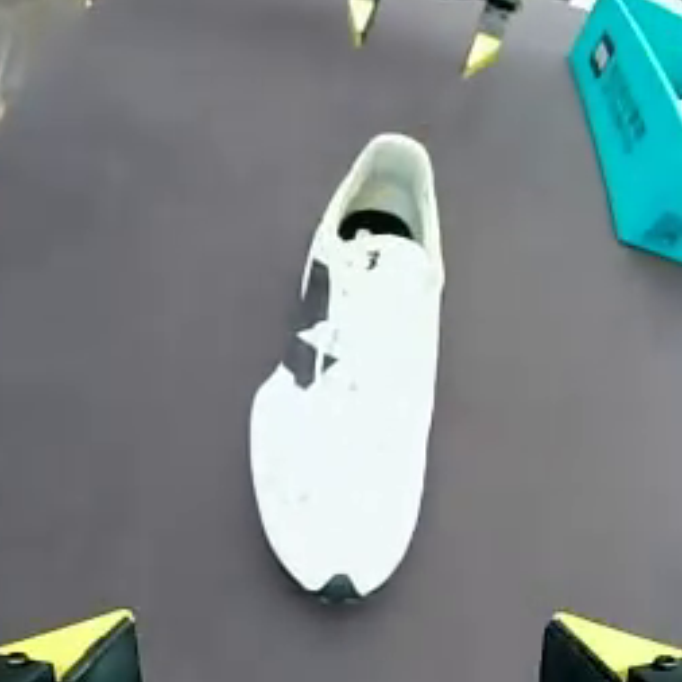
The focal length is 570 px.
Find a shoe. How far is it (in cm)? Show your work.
Location: (343, 408)
Opposite edges: (285, 357), (435, 376)
Apparent span = √((435 - 285)² + (376 - 357)²) = 151 px
Real span ≈ 9.0 cm
Depth = focal length · real span / apparent span = 570 · 9.0 / 151 = 34.0 cm
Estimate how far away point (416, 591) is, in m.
0.353
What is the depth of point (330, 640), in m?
0.333
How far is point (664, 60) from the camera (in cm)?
59.2
